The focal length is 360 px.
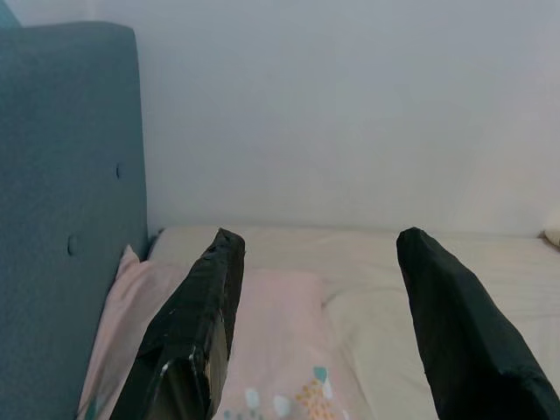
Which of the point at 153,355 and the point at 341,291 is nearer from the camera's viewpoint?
the point at 153,355

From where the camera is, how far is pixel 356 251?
94.8 centimetres

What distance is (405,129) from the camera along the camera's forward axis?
918mm

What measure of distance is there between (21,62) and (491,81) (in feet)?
3.20

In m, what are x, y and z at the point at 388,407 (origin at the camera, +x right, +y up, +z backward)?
(0.173, -0.323, -0.579)

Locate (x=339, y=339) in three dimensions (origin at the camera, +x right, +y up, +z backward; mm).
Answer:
(111, -250, -688)

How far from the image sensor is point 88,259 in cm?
47.1

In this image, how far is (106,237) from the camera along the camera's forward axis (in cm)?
55.0

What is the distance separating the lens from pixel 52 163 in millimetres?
361

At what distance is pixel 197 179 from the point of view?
879mm

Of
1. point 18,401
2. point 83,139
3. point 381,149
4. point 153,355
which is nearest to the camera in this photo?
point 153,355

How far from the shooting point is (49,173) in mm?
355

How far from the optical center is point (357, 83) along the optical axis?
0.84 m

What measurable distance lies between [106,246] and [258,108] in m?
0.46

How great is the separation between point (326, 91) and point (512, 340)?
833mm

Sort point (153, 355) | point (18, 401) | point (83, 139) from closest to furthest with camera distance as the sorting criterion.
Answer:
point (153, 355) → point (18, 401) → point (83, 139)

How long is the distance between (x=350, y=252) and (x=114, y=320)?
1.968 ft

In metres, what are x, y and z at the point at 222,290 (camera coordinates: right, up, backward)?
(-0.013, -0.017, -0.076)

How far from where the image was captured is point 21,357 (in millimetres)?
305

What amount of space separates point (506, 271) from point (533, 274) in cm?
8.5

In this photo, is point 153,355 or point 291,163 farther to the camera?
point 291,163

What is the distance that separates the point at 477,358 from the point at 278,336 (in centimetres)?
47.3

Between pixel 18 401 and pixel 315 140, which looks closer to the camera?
pixel 18 401
